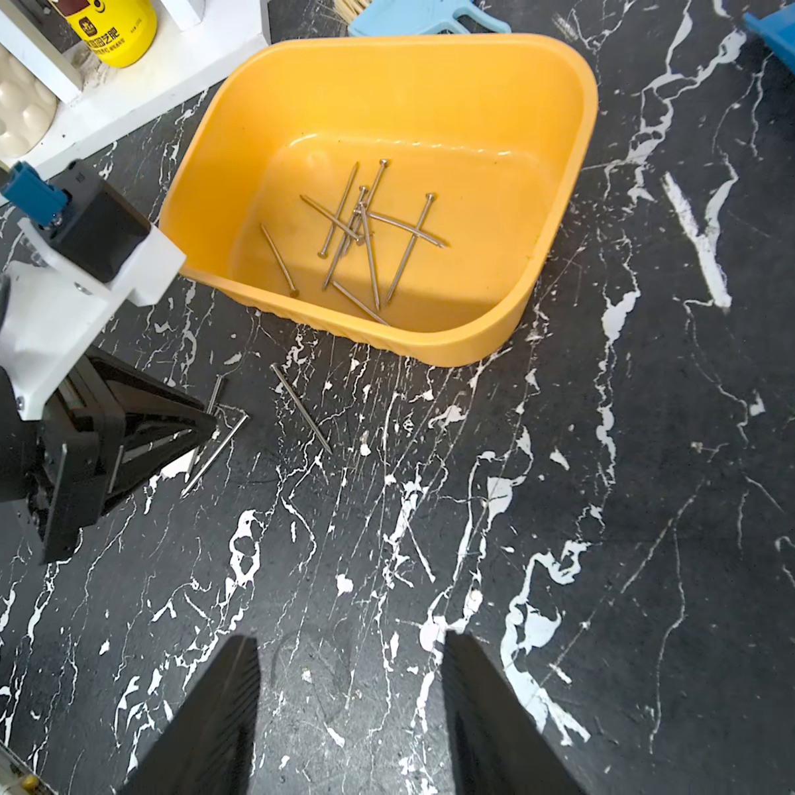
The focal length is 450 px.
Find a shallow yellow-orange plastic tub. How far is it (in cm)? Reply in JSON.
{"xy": [473, 108], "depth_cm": 27.1}
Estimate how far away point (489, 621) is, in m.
0.227
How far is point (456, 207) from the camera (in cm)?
29.1
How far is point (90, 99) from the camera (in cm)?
46.9
